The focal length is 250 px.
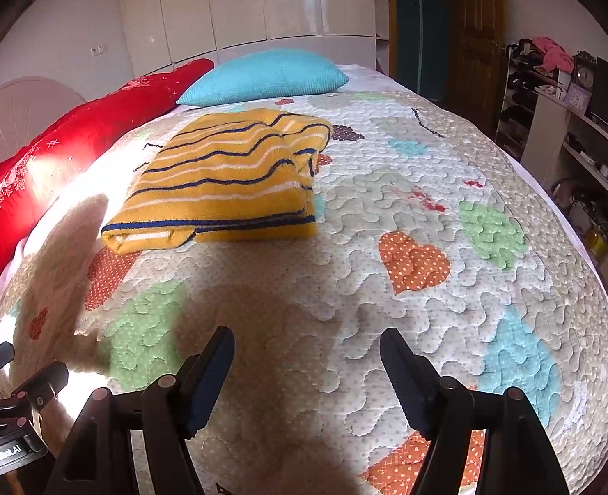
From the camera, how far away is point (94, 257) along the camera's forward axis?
0.22 metres

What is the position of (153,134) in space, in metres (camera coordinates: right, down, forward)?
(-0.367, -0.284, 0.495)

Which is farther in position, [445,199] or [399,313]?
[445,199]

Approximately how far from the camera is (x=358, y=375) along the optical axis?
128mm

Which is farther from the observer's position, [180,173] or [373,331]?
[180,173]

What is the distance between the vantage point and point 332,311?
0.16 metres

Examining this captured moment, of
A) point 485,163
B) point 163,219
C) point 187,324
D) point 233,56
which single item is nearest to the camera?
point 187,324

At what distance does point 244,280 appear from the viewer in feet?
0.59

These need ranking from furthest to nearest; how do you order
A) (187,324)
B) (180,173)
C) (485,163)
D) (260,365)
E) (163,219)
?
(485,163), (180,173), (163,219), (187,324), (260,365)

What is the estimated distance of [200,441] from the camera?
0.10 m

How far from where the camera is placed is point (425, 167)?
0.27 metres

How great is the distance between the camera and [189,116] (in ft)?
1.72

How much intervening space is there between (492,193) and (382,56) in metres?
2.62

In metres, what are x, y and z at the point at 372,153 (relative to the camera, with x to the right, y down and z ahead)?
(0.088, -0.121, 0.302)

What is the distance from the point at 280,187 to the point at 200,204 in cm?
6.3

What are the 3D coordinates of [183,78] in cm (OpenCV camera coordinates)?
(-50.3, -71.6, 79.6)

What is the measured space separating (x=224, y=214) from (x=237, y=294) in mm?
58

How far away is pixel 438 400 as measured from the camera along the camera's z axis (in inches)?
2.28

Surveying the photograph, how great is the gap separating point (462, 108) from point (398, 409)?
308.6 cm

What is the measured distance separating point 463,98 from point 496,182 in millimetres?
2802

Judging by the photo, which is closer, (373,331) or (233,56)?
(373,331)

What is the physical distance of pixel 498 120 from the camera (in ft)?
5.10

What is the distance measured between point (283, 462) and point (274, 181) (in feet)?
0.58
